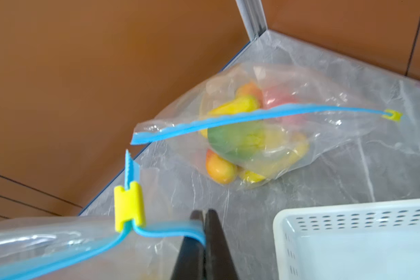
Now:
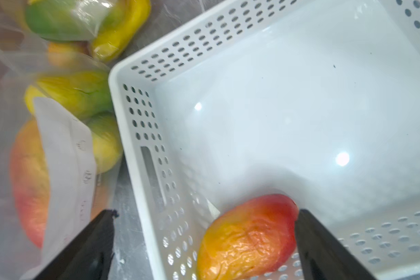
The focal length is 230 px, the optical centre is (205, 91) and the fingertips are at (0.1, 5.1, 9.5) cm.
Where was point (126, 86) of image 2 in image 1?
[284, 234]
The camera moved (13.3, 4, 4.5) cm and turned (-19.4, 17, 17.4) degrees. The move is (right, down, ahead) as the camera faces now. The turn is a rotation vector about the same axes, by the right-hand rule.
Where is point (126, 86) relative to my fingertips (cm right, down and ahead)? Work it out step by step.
Match in image 1: (284, 234)
Lens distortion: small
Without the rotation = (284, 234) rotated by (19.4, -17, -17.4) degrees = (230, 122)
Disparity in x = 230 − 126 = 104 px
Pixels from centre = 230 − 205 = 25 px
Depth = (focal length × move right − pixels from centre × move ahead) / disparity = (230 × 13.3 − 25 × 4.5) / 104 = (3059 − 112.5) / 104 = 2946.5 / 104 = 28.3 cm
Right of the camera = (x − centre x) × depth / focal length = (126 − 205) × 28.3 / 230 = -9.7 cm
Down from the camera = (y − centre y) × depth / focal length = (86 − 91) × 28.3 / 230 = -0.6 cm
Offset = (right, down, depth) − fingertips = (-9.7, -0.6, 28.3) − (0.1, 5.1, 9.5) = (-9.8, -5.7, 18.8) cm
Between the fingers? no
